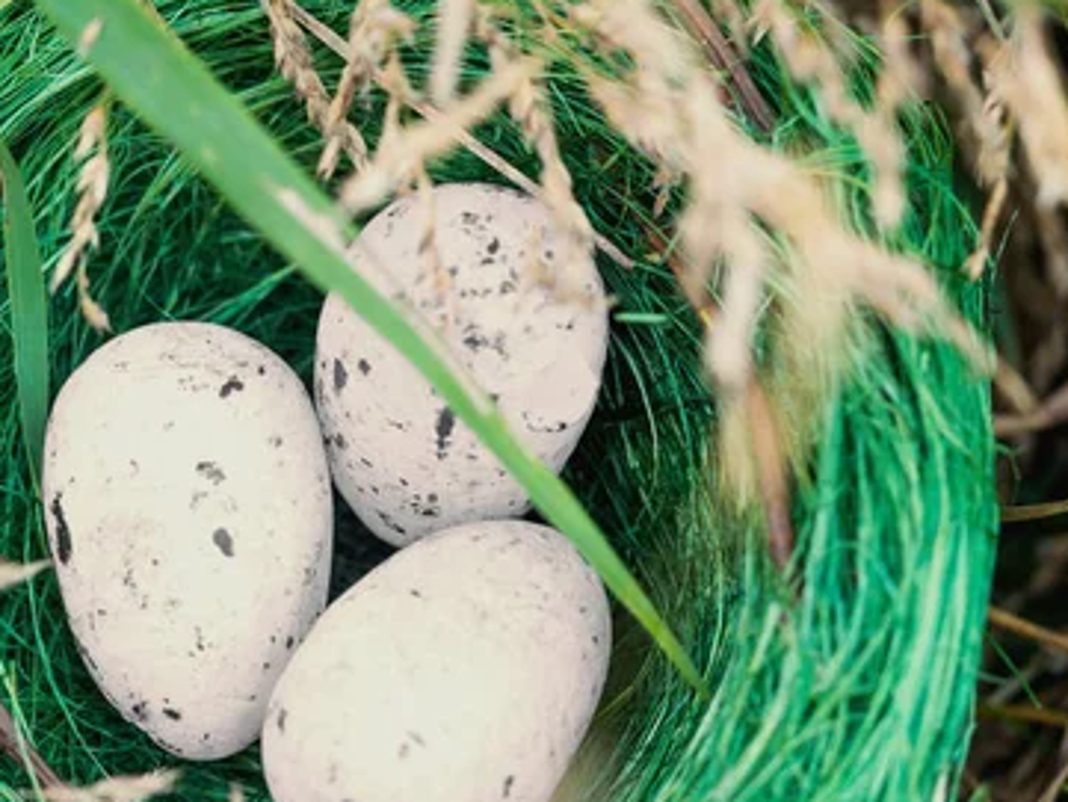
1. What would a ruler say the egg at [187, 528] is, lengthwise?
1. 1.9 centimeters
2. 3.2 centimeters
2. 3.2 centimeters
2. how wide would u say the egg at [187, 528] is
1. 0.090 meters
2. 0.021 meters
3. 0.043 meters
2. 0.021 meters
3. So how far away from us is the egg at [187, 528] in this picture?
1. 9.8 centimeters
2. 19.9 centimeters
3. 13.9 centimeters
2. 19.9 centimeters
